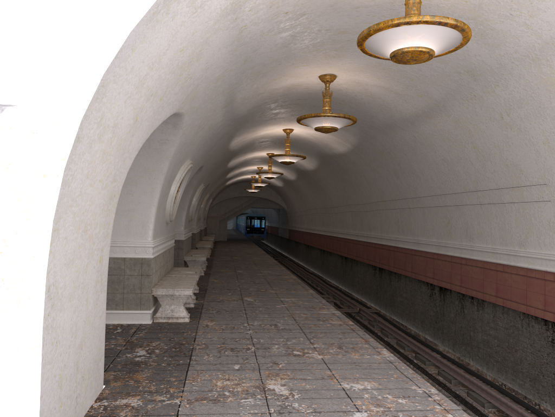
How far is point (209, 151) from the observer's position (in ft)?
35.3

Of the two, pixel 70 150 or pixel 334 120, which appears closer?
pixel 70 150

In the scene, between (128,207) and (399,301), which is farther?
(399,301)

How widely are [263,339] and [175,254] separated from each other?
285 inches

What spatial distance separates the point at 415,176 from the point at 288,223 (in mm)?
22732

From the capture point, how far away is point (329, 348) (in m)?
6.01

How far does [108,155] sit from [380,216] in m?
10.8

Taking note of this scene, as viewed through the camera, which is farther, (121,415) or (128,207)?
(128,207)

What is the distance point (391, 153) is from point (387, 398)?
7339mm

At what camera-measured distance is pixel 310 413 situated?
13.1 ft

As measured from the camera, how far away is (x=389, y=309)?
13.2 metres

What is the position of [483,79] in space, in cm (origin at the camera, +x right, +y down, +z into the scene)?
(271, -169, 632)

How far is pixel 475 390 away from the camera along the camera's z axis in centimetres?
733

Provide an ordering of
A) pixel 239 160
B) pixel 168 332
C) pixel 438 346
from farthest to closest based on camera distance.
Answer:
pixel 239 160
pixel 438 346
pixel 168 332

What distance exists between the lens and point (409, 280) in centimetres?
1193

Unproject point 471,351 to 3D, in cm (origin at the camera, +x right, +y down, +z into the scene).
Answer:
(360, 263, 890)

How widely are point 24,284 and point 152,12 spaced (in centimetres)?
283

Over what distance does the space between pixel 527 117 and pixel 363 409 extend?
173 inches

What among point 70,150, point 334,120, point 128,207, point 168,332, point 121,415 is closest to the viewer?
point 121,415

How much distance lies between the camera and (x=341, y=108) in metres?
10.0

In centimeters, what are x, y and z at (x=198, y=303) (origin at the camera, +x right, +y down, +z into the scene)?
(-147, 176, 896)

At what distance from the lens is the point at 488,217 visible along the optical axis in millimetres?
8160

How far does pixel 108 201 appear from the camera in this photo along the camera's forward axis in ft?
13.6
